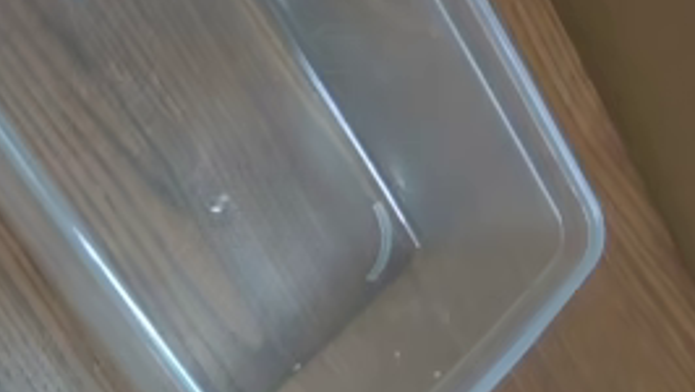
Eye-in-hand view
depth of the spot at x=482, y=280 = 40 cm
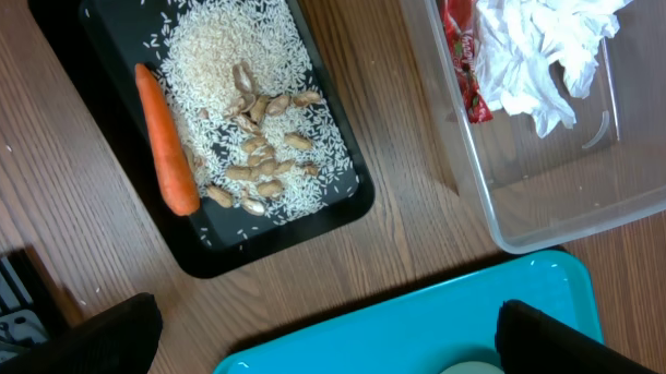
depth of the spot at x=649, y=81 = 33 cm
